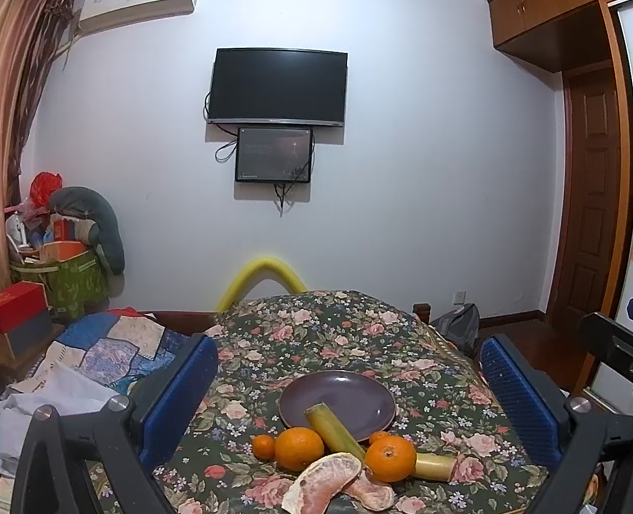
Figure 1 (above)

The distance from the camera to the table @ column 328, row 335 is 32.7in.
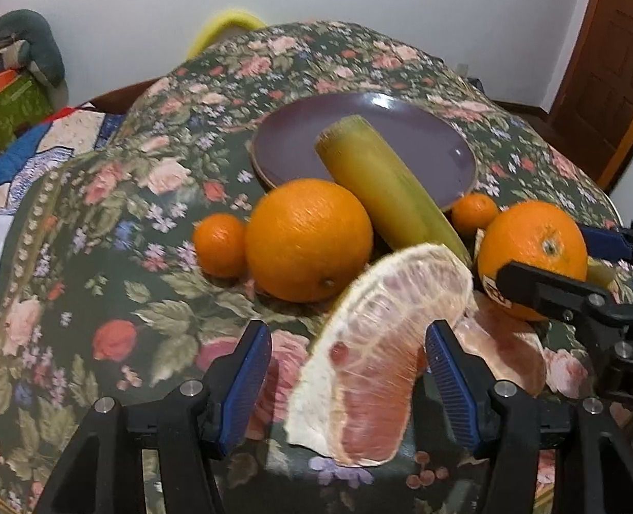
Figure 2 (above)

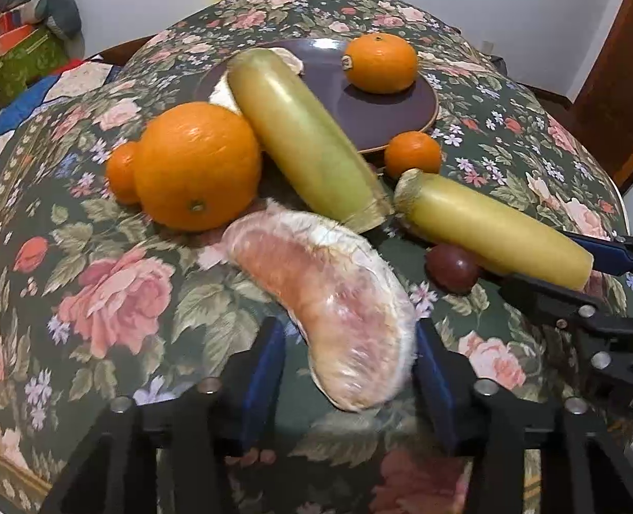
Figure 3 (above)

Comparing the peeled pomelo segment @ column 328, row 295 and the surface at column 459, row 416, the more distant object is the peeled pomelo segment @ column 328, row 295.
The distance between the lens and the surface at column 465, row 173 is 7.3in.
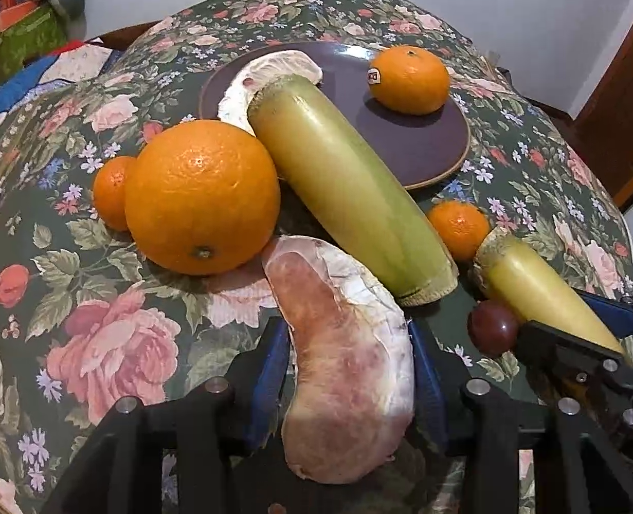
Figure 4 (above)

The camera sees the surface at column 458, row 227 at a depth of 5.3in.
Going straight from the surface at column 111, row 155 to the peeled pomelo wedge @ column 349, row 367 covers 7.5in.
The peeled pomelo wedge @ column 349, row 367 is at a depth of 3.9in.
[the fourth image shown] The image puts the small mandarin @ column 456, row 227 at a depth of 5.3in.
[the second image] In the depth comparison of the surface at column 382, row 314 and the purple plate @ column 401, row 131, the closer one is the surface at column 382, row 314.
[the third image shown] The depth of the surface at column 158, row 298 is 5.1in.
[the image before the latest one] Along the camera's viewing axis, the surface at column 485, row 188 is 7.1in out.
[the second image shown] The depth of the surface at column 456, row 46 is 52.9in.
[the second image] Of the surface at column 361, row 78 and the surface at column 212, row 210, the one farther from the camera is the surface at column 361, row 78.
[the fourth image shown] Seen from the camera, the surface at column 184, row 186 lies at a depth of 3.9in.
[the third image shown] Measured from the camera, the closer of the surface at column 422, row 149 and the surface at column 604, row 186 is the surface at column 422, row 149.
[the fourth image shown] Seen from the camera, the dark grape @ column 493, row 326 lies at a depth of 4.6in.
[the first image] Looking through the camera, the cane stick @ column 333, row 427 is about 15.1in away.
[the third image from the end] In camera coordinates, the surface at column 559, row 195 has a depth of 10.3in.
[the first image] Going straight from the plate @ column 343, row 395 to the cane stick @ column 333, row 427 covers 6.0in.
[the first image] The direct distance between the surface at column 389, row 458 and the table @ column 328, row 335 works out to 20.5in.
